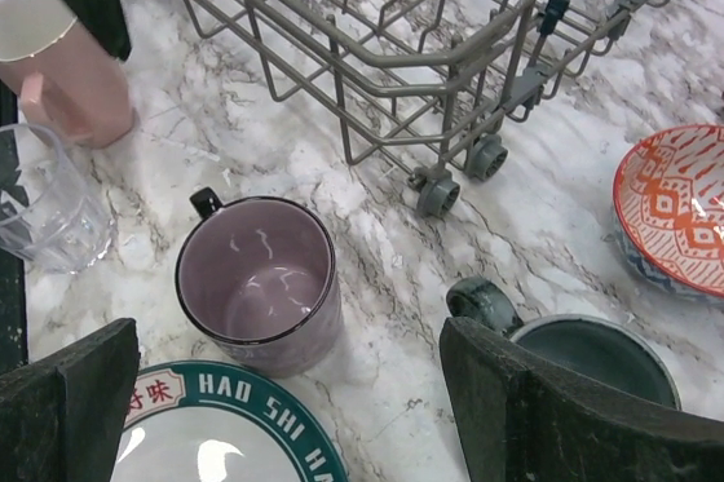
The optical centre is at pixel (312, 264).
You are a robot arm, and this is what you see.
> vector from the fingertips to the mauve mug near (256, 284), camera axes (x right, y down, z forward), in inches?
[-1.3, -0.2, 8.3]
